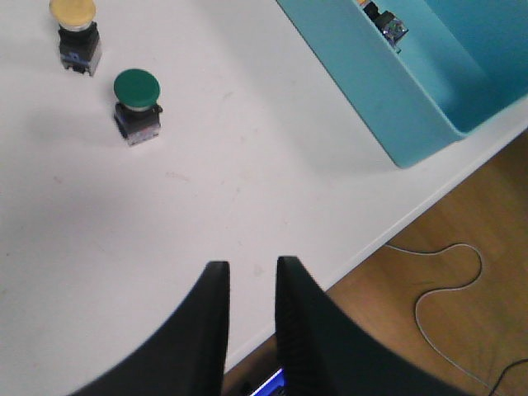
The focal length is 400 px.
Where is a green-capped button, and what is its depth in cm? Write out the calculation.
Location: (136, 88)
Edges: (114, 88), (159, 88)
Size in the image = 159 − 114 = 45 px
True size ≈ 3.8 cm
Depth = focal length × true size ÷ size in the image = 400 × 3.8 ÷ 45 = 33.8 cm
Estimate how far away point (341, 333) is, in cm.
7.5
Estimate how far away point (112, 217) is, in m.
0.386
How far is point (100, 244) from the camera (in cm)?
37.5
